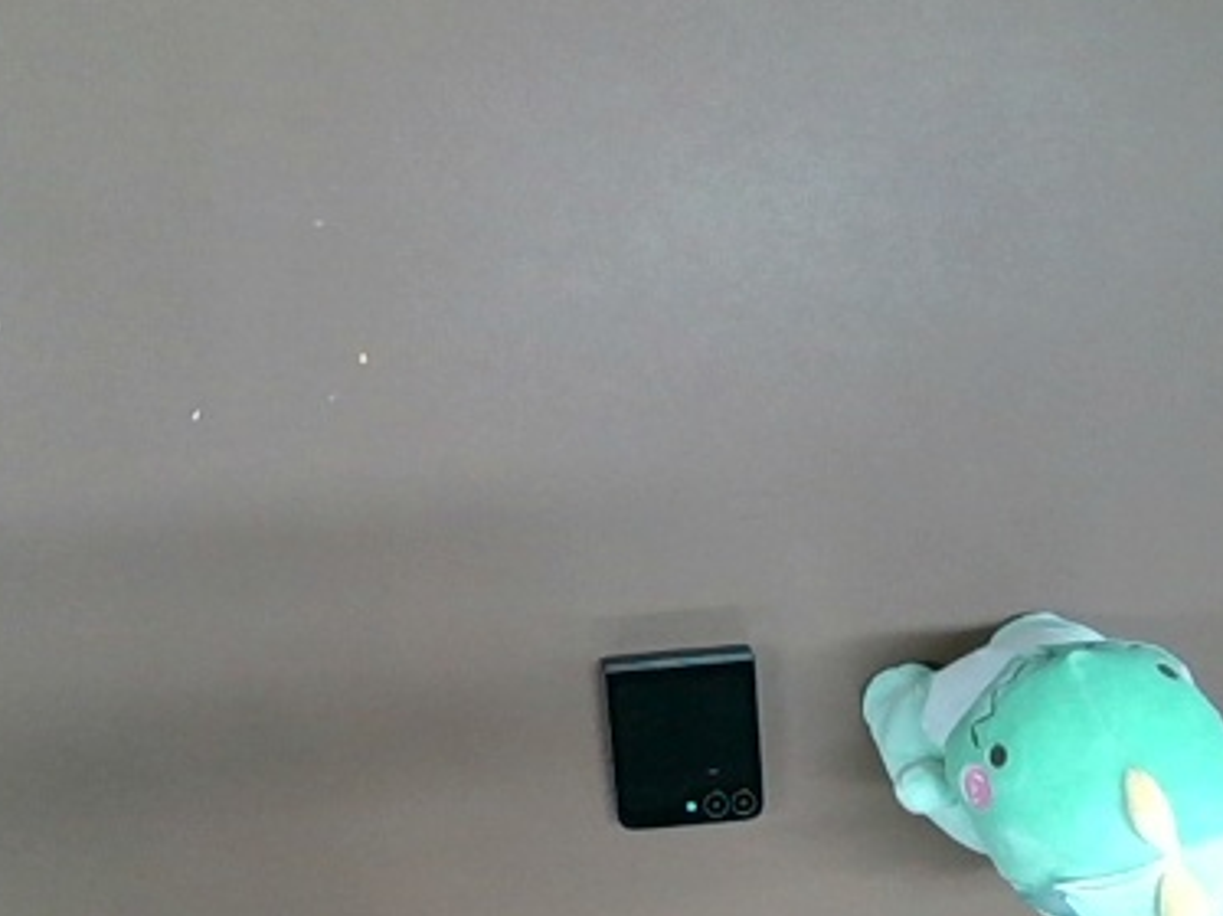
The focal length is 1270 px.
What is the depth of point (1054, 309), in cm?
57.2
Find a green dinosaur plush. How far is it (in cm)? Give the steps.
Pixel: (1070, 750)
Opposite edges: (999, 868), (1168, 652)
Apparent size = √((1168 − 999)² + (868 − 652)²) = 274 px
Physical size ≈ 9.9 cm
Distance = focal length × physical size / apparent size = 1270 × 9.9 / 274 = 45.9 cm
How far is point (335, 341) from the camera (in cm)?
57.4
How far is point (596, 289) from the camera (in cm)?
57.0
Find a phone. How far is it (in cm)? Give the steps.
Pixel: (685, 708)
Opposite edges: (677, 653), (692, 823)
Apparent size = √((692 − 677)² + (823 − 653)²) = 171 px
Physical size ≈ 8.3 cm
Distance = focal length × physical size / apparent size = 1270 × 8.3 / 171 = 61.6 cm
